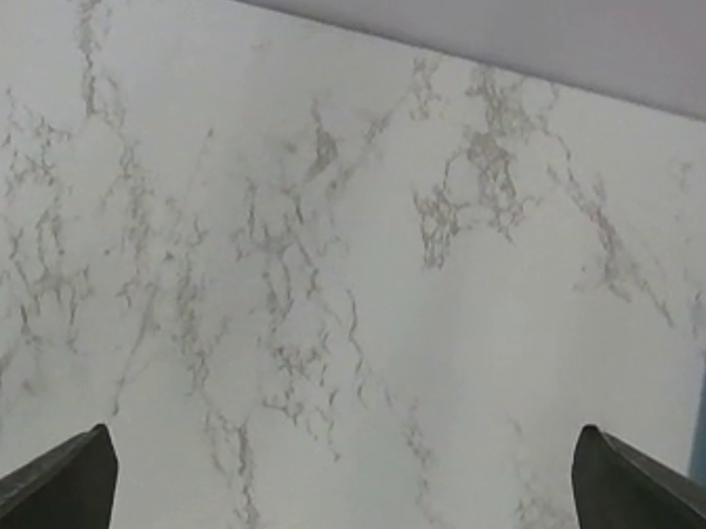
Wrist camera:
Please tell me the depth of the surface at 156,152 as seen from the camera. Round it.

I'd estimate 51 centimetres.

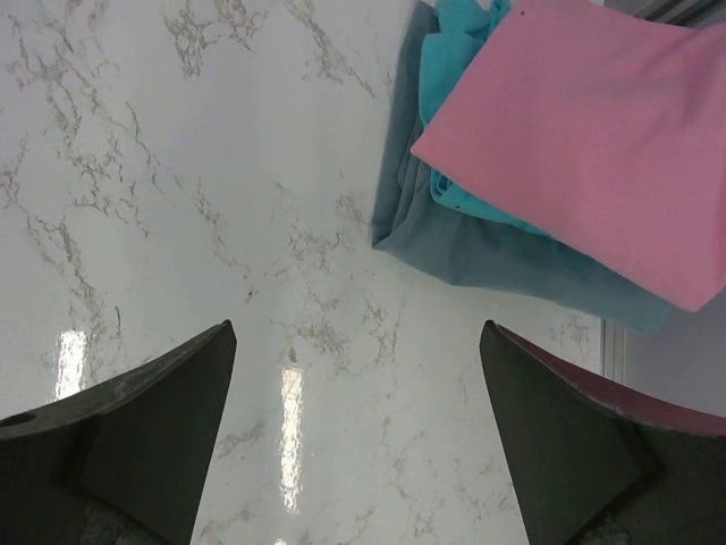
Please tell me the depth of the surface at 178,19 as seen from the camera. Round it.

I'd estimate 33 centimetres.

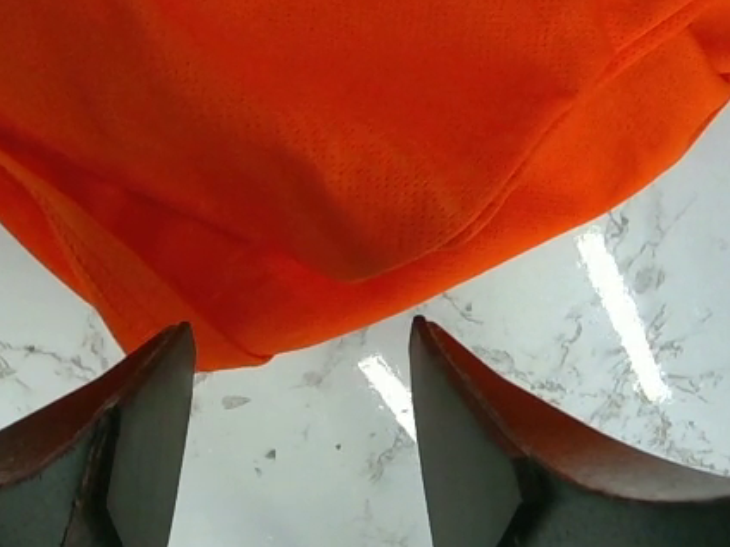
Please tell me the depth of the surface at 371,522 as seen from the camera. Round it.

I'd estimate 31 centimetres.

